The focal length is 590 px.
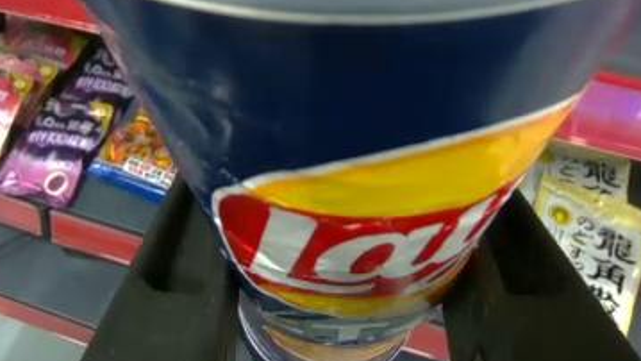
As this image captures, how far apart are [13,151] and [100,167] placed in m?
0.136

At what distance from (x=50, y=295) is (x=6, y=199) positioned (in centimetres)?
40.6

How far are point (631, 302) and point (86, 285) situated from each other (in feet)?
2.845

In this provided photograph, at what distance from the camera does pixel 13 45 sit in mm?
827

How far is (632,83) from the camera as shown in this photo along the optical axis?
0.951ft

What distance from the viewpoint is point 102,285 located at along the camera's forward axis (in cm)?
106.7

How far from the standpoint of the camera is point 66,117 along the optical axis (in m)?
0.764

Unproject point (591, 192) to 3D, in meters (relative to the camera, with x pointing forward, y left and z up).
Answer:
(0.713, -0.317, -0.013)

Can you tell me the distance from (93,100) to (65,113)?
0.135ft

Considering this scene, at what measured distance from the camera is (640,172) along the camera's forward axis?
2.446ft

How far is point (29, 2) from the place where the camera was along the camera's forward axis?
1.141ft

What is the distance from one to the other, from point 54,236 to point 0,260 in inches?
17.73

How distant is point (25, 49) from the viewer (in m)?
0.819

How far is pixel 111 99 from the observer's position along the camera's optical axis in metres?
0.775

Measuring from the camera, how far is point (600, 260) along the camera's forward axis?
668mm

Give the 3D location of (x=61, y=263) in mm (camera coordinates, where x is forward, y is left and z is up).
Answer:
(1082, 485, -156)

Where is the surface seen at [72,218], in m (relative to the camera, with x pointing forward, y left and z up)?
(0.703, 0.303, -0.047)
